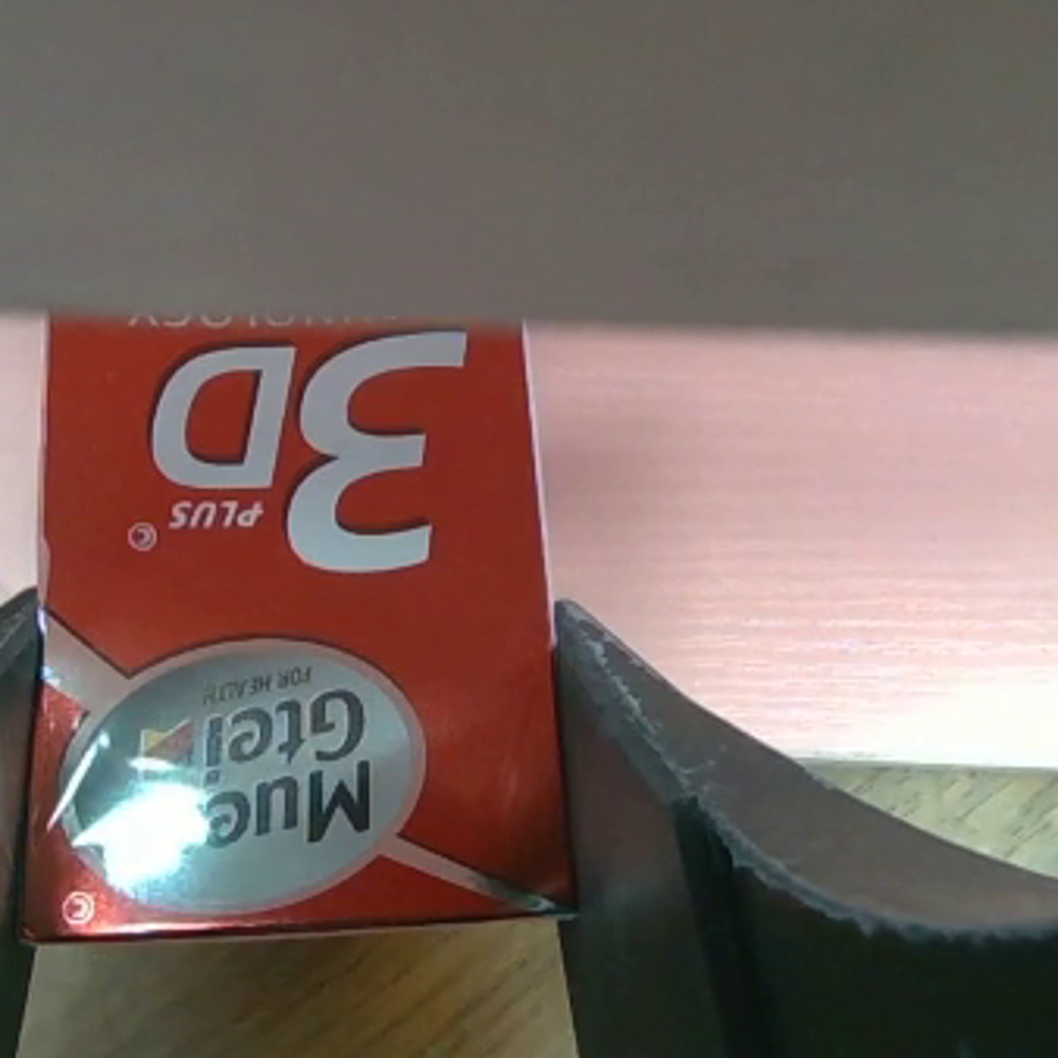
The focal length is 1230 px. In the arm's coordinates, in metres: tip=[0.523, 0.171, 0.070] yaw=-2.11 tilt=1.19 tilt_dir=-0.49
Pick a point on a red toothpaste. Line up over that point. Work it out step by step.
Red toothpaste: pixel (295, 727)
Going straight down, the gripper lands at: (306, 628)
Error right in the image: about 0.002 m
Error up in the image: about -0.013 m
Image right, in the arm's axes = (cos(yaw), sin(yaw)) = (cos(-2.11), sin(-2.11)) = (-0.513, -0.858)
Image up, in the arm's axes = (-sin(yaw), cos(yaw)) = (0.858, -0.513)
Move = error right * image right + error up * image up = 0.002 * (-0.513, -0.858) + (-0.013) * (0.858, -0.513) = (-0.012, 0.005) m
Goal = tip + move = (0.523, 0.171) + (-0.012, 0.005) = (0.511, 0.176) m
Distance to move = sqrt((-0.012)^2 + 0.005^2) = 0.013 m
Lined up before the move (within 0.02 m)? 0.013 < 0.02, so yes
